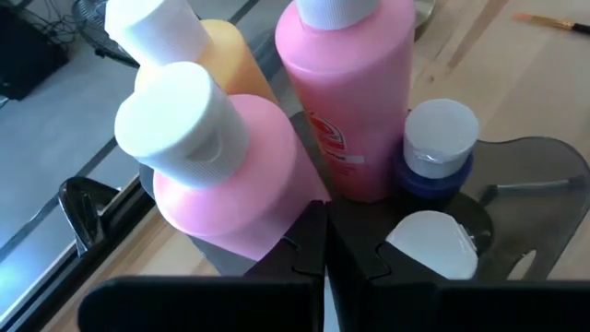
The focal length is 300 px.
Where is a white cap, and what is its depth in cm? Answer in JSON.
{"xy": [181, 130], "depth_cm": 6.4}
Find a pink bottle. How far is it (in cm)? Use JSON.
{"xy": [238, 183], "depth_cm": 8.2}
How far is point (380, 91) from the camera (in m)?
0.105
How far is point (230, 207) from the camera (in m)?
0.082
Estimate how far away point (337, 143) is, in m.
0.132
